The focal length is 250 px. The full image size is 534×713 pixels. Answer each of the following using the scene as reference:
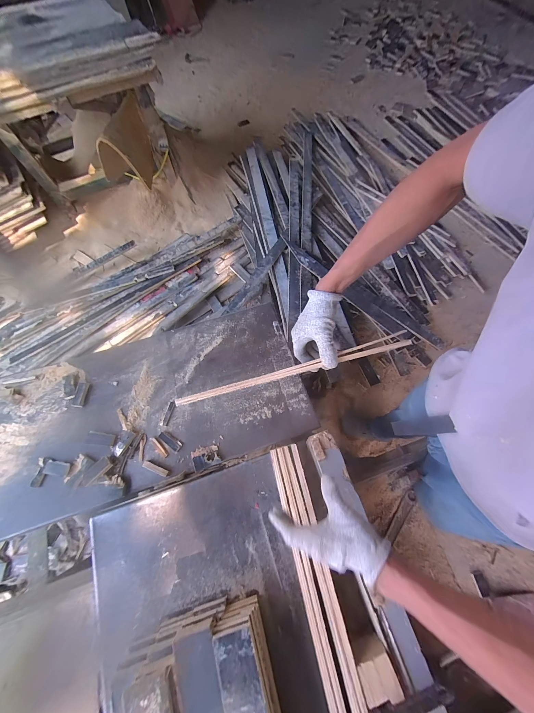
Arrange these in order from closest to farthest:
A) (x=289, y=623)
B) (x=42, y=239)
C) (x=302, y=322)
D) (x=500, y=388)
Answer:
1. (x=500, y=388)
2. (x=302, y=322)
3. (x=289, y=623)
4. (x=42, y=239)

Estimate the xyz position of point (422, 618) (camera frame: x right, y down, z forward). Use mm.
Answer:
(197, 333, 314)

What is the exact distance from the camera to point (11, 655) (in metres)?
0.52

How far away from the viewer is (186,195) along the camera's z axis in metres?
1.78

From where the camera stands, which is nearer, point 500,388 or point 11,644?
point 500,388

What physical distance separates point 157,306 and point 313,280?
93.2 centimetres

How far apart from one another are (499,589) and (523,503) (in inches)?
61.57

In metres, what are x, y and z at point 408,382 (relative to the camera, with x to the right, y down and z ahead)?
(0.863, 0.160, 1.505)

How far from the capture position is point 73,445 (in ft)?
1.95

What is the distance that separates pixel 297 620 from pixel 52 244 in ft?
7.04

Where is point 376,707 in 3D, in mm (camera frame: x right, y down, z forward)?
(185, 595, 419)

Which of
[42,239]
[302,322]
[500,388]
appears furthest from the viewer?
[42,239]

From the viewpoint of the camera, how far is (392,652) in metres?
0.45

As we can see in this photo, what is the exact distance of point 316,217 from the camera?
1.81m

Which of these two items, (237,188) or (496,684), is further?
(237,188)

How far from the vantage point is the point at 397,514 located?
2.099 ft

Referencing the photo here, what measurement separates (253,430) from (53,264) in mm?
1840

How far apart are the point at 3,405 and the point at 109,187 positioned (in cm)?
159.6

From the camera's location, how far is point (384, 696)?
42.6cm

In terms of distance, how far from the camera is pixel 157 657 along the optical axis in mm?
427

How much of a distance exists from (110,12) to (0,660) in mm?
2197

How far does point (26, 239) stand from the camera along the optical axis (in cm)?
143.2
